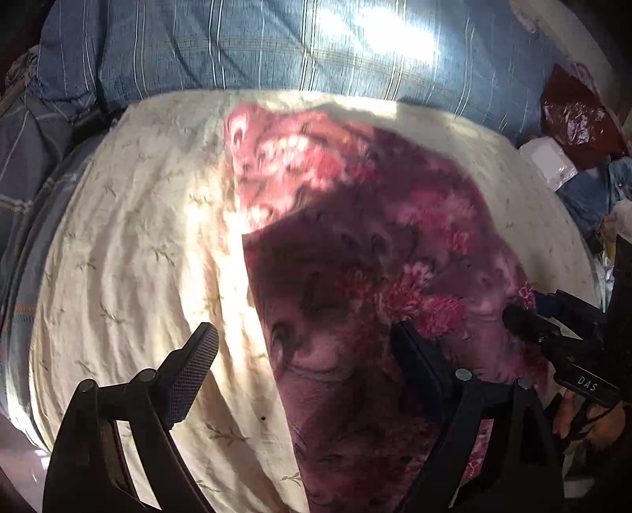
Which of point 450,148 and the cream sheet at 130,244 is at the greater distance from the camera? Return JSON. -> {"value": "point 450,148"}
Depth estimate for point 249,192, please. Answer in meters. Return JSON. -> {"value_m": 0.134}
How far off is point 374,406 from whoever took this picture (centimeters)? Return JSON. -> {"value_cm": 8.0}
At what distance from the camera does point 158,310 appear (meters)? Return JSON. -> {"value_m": 0.127}
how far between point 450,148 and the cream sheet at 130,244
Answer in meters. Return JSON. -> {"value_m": 0.384}
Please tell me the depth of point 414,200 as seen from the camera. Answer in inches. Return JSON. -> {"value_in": 5.2}
